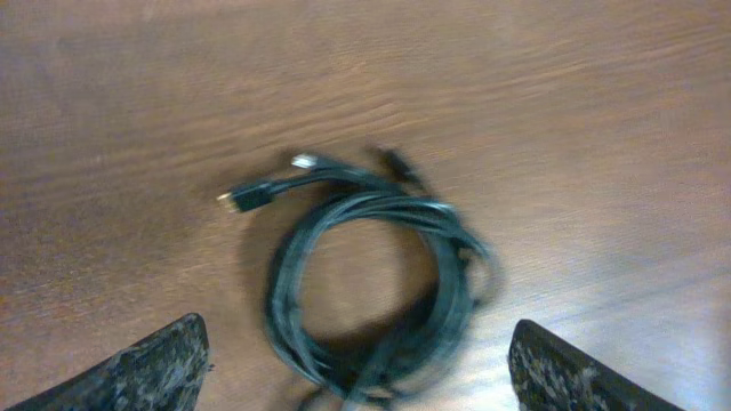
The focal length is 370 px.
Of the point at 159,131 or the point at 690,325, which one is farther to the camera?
the point at 690,325

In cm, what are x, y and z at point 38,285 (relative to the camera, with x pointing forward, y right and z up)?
(19.4, -17.4, -4.2)

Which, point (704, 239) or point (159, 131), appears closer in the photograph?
point (159, 131)

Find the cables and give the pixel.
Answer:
[366,284]

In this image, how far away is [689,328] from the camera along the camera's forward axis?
241mm

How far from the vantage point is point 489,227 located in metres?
0.24

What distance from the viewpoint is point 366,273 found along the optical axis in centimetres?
21.9

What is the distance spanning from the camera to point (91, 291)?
0.645 ft

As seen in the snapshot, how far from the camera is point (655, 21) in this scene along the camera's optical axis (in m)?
0.29

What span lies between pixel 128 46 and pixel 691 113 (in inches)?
15.71

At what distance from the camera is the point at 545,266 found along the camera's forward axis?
0.774 feet

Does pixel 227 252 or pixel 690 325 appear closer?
pixel 227 252

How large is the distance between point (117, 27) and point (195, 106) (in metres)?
0.07

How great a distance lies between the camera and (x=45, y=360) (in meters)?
0.19

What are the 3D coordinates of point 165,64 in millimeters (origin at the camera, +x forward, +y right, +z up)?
(229, -126, 88)

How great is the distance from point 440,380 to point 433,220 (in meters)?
0.09

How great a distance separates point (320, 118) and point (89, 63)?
143 mm

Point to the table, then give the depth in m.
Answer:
(594, 136), 0.262 m

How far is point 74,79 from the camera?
8.63 inches
